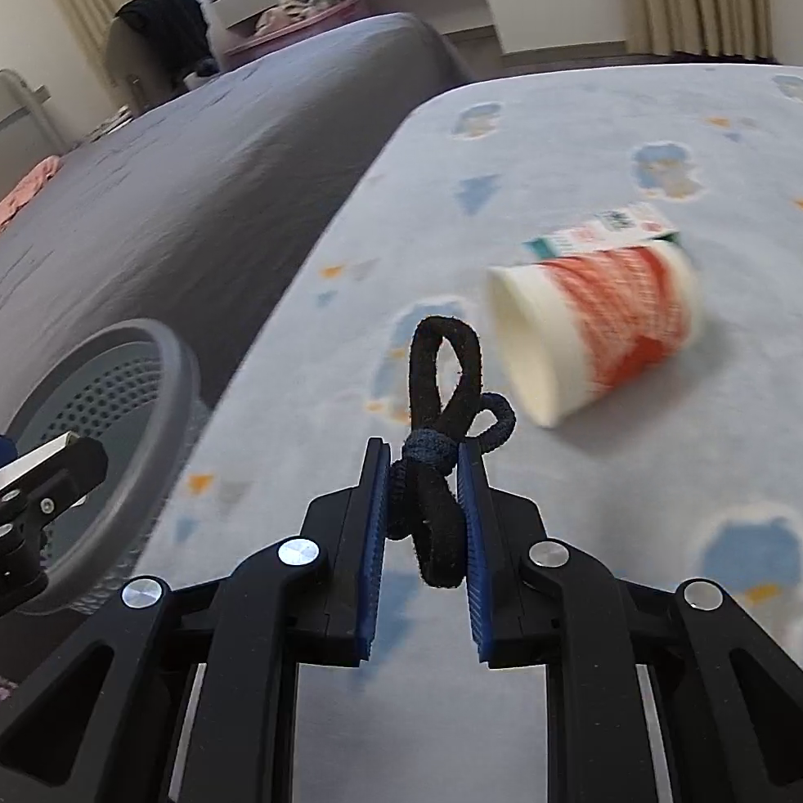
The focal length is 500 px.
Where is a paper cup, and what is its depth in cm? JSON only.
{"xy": [579, 325], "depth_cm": 17.9}
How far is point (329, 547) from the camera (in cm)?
8.1
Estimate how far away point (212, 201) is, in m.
0.578
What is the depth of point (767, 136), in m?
0.312
